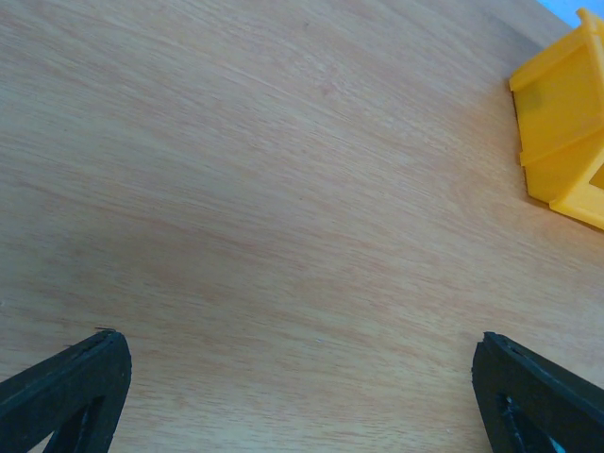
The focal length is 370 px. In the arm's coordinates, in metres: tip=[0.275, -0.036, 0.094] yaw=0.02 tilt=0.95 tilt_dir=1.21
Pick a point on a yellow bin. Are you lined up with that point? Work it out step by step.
Yellow bin: pixel (557, 87)
Going straight down, the gripper lands at: (213, 363)
Offset right in the picture ≈ 0.268 m
Offset up in the picture ≈ 0.234 m
Picture right, in the arm's axes = (cos(yaw), sin(yaw)) = (cos(0.02), sin(0.02)) = (1.000, 0.020)
Picture up, in the arm's axes = (-sin(yaw), cos(yaw)) = (-0.020, 1.000)
Move = offset right · picture right + offset up · picture up = 0.268 · (1.000, 0.020) + 0.234 · (-0.020, 1.000) = (0.263, 0.239) m
Goal = tip + move = (0.275, -0.036) + (0.263, 0.239) = (0.538, 0.203) m
Length of the move = √(0.263² + 0.239²) = 0.355 m
Lined up (within 0.02 m)? 0.355 ≥ 0.02, so no
